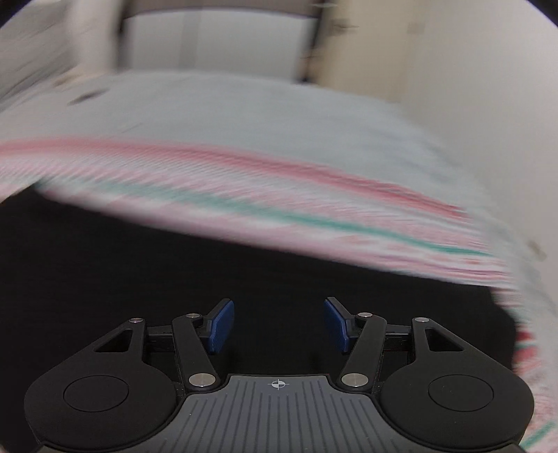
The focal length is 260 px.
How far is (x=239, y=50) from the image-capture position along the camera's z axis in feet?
4.997

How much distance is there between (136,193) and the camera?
10.76 inches

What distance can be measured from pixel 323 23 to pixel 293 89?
3.567 feet

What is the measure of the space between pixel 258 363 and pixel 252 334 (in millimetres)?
24

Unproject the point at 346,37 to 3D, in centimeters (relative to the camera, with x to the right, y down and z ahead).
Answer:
(59.7, -182.4, 173.4)

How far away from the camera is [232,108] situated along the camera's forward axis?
1.901 ft

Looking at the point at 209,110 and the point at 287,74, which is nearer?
the point at 209,110

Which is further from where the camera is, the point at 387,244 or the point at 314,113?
the point at 314,113

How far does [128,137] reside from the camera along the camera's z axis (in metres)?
0.387

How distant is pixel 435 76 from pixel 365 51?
2.246 ft

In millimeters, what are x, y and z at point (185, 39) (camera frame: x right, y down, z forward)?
(-741, -1560, 1456)

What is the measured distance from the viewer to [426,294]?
24.4 cm

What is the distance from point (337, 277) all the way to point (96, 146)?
444 mm

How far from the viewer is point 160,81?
2.687 feet

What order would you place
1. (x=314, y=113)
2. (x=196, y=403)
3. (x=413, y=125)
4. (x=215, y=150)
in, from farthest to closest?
(x=413, y=125) → (x=314, y=113) → (x=215, y=150) → (x=196, y=403)

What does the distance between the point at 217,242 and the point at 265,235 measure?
1.99 inches

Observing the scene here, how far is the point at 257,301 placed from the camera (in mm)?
204

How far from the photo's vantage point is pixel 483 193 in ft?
1.689

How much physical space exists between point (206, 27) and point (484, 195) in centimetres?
204.5

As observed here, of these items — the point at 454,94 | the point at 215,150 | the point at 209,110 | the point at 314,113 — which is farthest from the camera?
the point at 454,94

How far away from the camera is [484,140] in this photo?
1.090 m

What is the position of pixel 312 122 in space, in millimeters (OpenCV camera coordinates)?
(81, -291, 595)
